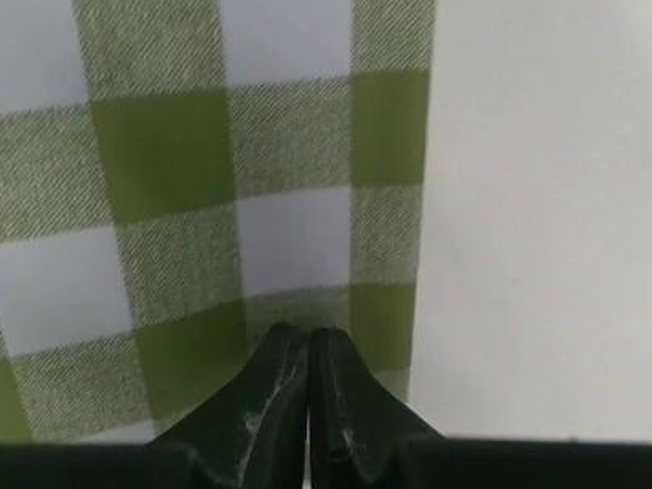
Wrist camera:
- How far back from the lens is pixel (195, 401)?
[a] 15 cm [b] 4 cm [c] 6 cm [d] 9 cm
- a
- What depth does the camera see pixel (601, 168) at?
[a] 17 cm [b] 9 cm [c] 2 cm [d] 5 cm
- a
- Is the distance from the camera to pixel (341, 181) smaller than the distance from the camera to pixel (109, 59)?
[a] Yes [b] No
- b
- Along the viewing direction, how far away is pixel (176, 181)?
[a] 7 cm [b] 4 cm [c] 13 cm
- c
